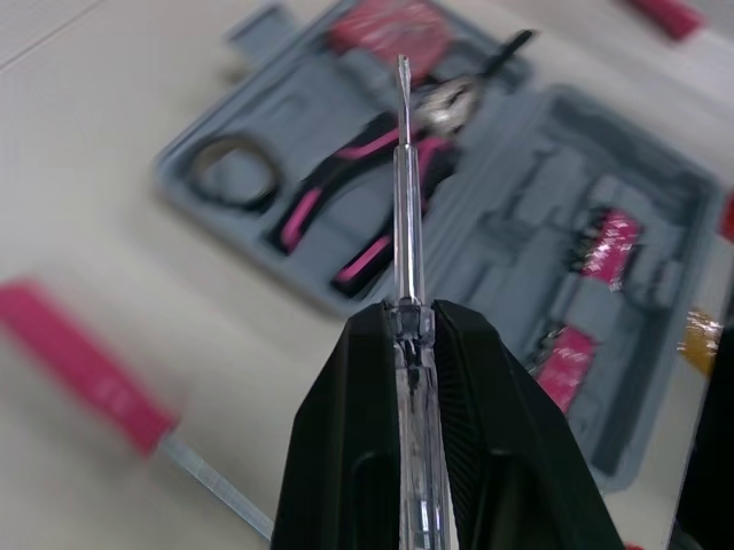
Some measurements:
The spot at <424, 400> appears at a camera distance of 0.09 meters.
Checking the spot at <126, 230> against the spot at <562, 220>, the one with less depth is the spot at <126, 230>.
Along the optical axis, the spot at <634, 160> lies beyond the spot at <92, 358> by 0.10 meters.
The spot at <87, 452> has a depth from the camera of 0.16 meters.
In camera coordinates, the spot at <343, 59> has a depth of 0.25 meters.
